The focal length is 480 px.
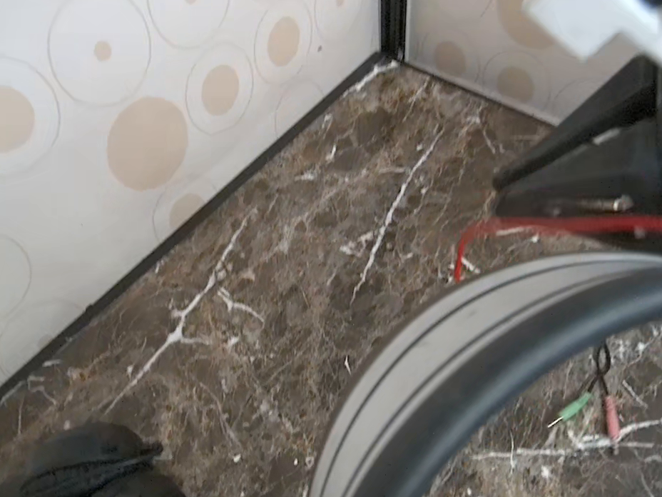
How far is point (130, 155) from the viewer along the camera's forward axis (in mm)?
544

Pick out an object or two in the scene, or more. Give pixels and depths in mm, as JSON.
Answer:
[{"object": "grey headband", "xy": [381, 384], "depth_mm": 80}]

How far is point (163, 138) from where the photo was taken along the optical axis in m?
0.57

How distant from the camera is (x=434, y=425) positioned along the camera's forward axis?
2.48 inches

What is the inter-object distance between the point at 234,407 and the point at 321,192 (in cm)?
27.4

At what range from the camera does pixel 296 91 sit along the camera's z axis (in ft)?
2.31

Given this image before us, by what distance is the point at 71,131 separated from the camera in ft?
1.57

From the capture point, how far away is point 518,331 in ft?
0.22

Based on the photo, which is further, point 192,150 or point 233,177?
point 233,177

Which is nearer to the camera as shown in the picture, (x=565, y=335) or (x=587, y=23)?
(x=565, y=335)

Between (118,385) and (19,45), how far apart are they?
311mm

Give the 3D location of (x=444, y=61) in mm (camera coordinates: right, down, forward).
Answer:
(178, -273, 777)

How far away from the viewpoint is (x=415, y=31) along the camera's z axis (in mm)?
780

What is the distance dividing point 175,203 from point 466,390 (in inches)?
23.86

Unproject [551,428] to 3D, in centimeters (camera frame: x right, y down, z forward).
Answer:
(19.9, 15.3, 43.1)

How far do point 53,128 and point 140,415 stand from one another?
27.7 centimetres

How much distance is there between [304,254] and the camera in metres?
0.56

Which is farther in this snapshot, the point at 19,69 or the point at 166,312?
the point at 166,312
